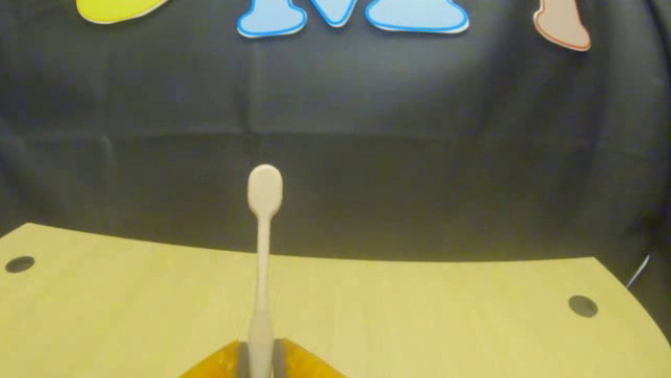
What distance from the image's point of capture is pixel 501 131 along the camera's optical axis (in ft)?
1.598

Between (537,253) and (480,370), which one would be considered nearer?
(480,370)

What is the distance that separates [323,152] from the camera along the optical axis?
0.523m

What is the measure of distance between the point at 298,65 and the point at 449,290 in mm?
430

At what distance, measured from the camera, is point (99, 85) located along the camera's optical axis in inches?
20.15

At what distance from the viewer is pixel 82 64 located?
497 mm

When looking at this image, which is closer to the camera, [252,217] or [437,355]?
[437,355]

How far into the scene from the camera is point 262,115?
1.692ft

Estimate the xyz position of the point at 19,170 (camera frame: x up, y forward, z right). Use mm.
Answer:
(65, 536, -751)

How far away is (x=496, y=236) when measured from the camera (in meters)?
0.539

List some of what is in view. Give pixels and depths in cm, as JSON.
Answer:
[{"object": "bench", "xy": [476, 360], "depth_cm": 28.0}]

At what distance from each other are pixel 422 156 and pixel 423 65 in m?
0.160

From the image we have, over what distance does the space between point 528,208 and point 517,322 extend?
257 millimetres

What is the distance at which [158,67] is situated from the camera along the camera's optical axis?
0.503 meters

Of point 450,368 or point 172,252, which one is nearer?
point 450,368

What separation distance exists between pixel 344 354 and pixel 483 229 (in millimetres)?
362

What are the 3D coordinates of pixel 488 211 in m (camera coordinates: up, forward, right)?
(-0.040, 0.527, 0.264)

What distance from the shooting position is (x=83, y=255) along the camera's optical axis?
0.398 meters
